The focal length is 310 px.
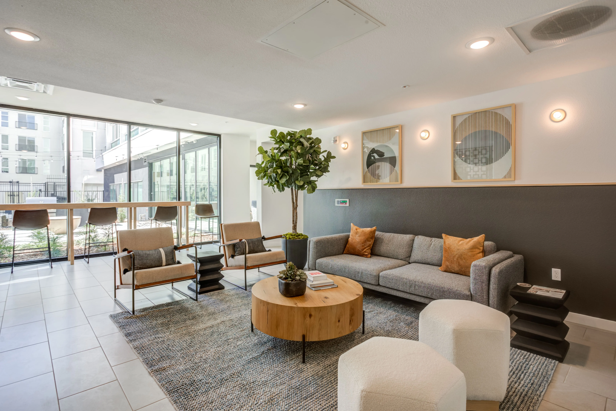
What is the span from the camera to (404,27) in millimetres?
2219

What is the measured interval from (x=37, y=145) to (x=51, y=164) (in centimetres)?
35

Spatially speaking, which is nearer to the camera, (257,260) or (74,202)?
(257,260)

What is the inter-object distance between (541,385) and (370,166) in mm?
3394

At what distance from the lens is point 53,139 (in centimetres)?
556

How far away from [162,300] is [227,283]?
2.95 ft

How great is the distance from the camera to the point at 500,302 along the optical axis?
109 inches

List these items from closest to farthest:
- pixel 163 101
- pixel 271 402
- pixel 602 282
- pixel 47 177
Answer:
pixel 271 402 → pixel 602 282 → pixel 163 101 → pixel 47 177

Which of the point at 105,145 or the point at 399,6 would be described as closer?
the point at 399,6

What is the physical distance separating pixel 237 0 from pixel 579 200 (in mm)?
3509

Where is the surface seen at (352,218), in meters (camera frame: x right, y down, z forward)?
(0.74, 0.22, 5.15)

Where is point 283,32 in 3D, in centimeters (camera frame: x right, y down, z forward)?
(-18, -127, 227)

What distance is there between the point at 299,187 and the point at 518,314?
9.96 feet

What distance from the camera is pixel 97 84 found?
3365 millimetres

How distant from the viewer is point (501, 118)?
354 centimetres

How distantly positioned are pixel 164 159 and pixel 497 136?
657 cm

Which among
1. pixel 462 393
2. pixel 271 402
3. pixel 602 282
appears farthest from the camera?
pixel 602 282

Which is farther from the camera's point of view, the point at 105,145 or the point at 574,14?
the point at 105,145

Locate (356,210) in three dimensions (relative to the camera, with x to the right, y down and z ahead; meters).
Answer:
(0.79, 0.08, 5.08)

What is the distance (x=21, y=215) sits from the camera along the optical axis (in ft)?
15.7

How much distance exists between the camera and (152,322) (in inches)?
119

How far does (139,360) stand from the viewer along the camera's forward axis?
235 centimetres

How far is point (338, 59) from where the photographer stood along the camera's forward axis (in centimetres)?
276
